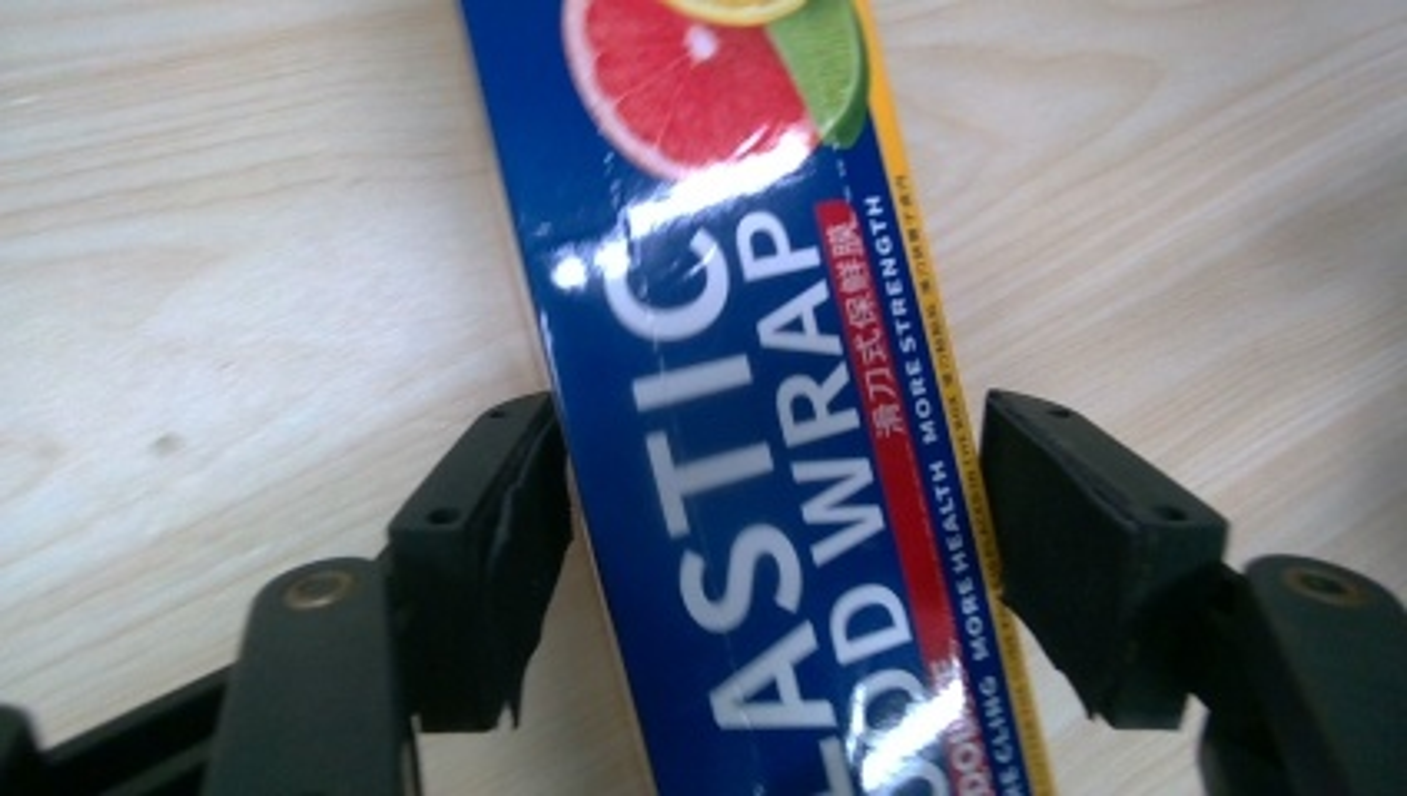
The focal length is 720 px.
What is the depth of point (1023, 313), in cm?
16.2
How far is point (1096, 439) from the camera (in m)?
0.084
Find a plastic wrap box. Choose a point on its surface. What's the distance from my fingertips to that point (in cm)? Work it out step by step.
Where the fingertips would meet: pixel (765, 446), depth ≈ 11.4 cm
Plastic wrap box: pixel (781, 482), depth ≈ 8.4 cm
Ahead = object depth - fingertip depth = 8.4 - 11.4 = -3.0 cm
Right of the fingertips ≈ -0.1 cm
Down from the fingertips ≈ 0.2 cm
Distance = sqrt(ahead^2 + right^2 + down^2) = sqrt((-3.0)^2 + (-0.1)^2 + 0.2^2) = 3.0 cm
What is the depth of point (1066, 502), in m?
0.079
